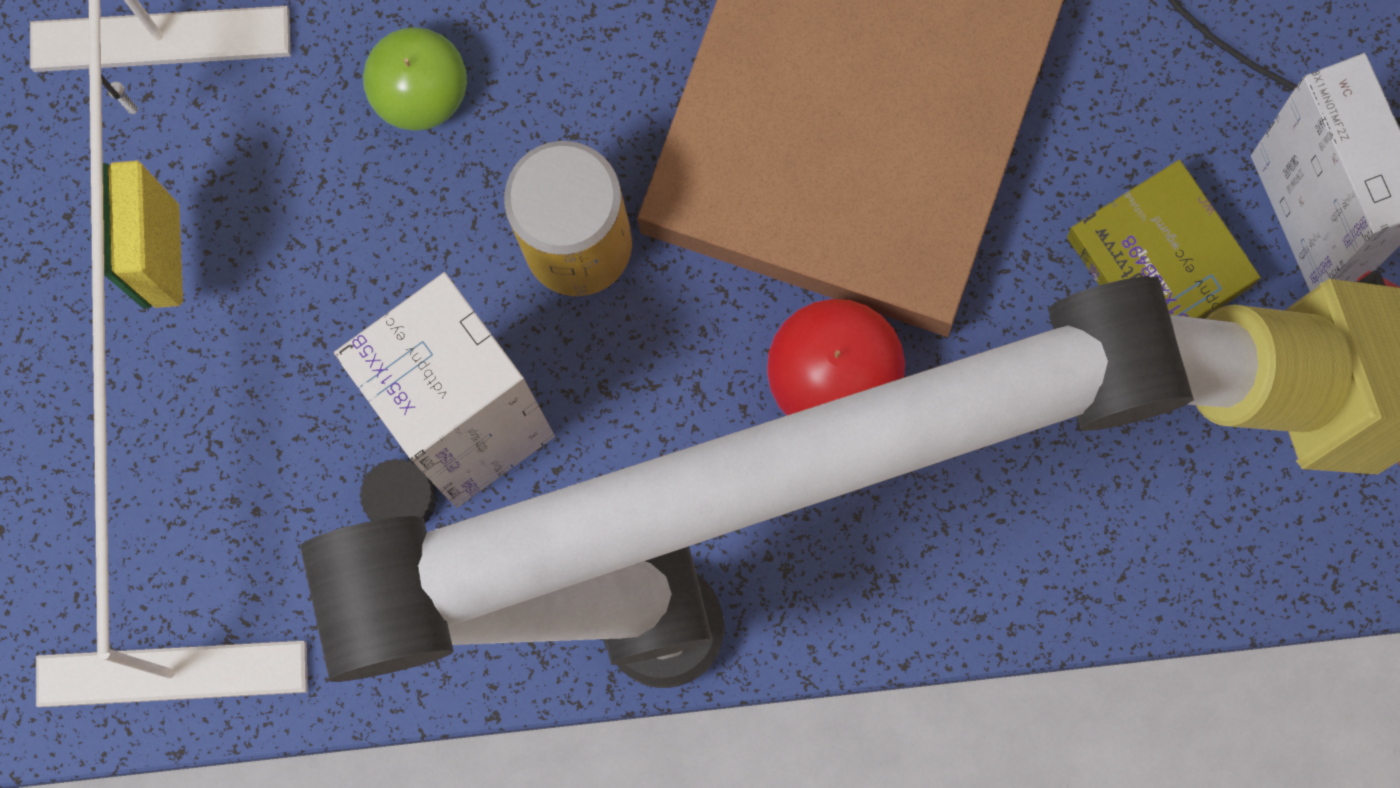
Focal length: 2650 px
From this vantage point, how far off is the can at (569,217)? 4.9ft
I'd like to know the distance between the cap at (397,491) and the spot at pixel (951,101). 1.3ft
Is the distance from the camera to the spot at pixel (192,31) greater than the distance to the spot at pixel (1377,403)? yes
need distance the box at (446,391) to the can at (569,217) 0.5ft
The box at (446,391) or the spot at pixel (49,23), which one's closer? the box at (446,391)
